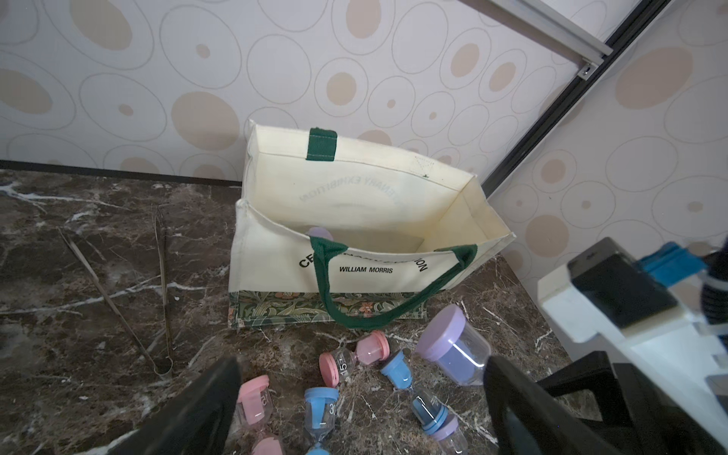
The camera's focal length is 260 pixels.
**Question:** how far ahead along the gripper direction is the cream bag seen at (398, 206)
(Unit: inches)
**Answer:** 13.3 in ahead.

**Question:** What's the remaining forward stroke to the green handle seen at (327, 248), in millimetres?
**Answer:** Looks like 135 mm.

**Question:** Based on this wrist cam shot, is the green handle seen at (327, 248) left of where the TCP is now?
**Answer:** Yes.

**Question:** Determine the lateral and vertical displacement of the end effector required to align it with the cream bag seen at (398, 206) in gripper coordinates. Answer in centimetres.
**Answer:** In the gripper's frame, pointing the fingers straight at the cream bag seen at (398, 206) calls for a shift of 6.3 cm right and 7.8 cm down.

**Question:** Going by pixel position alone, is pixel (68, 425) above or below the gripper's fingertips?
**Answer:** In the frame, pixel (68, 425) is below the gripper's fingertips.

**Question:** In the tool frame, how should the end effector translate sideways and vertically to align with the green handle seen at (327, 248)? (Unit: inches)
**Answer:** Move the gripper 1.2 in left and 1.3 in down.

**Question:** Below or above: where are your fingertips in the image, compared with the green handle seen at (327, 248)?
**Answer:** The fingertips appear below the green handle seen at (327, 248) in the image.

